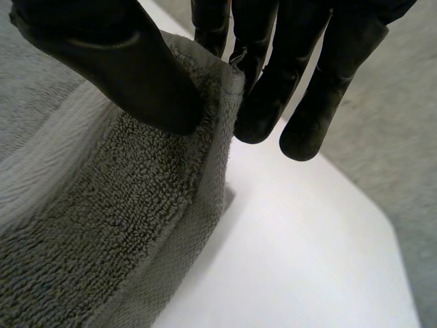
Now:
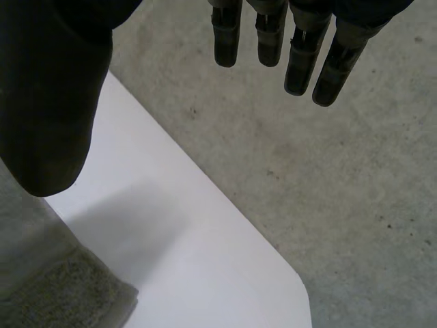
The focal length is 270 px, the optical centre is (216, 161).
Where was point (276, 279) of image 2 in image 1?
[358, 208]
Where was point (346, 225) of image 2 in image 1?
out of view
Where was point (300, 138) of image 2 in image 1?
[380, 58]
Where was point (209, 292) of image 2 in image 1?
[295, 203]
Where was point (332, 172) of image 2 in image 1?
[421, 92]
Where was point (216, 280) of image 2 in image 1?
[300, 195]
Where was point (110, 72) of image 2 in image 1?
[174, 21]
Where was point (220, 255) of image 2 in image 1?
[300, 177]
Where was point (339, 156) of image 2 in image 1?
[430, 72]
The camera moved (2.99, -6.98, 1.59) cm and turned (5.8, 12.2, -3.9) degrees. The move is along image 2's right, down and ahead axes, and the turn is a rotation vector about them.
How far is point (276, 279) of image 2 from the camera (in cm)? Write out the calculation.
Same point in image 1: (358, 208)
Lens distortion: small
Without the rotation = (358, 208) rotated by (-5.8, -12.2, 3.9) degrees = (289, 239)
Parallax in y = 239 - 279 = -40 px
Pixels from centre = 239 - 161 = 78 px
Depth = (focal length × move down - pixels from centre × move ahead) / parallax = (270 × (-6.98) - 78 × 1.59) / (-40) = (-1884.6 - 124.02) / (-40) = -2008.62 / (-40) = 50.2 cm
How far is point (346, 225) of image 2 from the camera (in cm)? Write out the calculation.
Same point in image 1: out of view, so can't triangulate
Depth ≈ 54.5 cm
